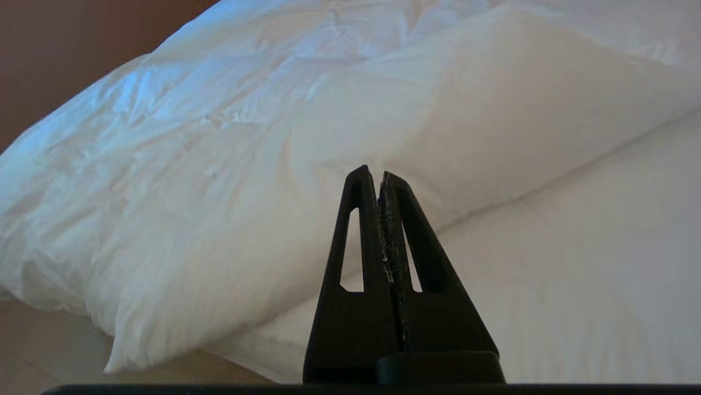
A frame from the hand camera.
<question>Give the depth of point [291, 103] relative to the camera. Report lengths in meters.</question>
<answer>0.819</answer>
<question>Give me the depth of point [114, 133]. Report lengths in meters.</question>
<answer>0.964</answer>
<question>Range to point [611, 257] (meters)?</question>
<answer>0.424</answer>
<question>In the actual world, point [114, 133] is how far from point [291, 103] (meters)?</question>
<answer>0.521</answer>
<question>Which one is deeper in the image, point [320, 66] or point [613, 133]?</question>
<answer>point [320, 66]</answer>
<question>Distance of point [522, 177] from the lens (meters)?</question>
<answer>0.466</answer>
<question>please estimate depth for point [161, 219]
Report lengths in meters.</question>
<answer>0.639</answer>
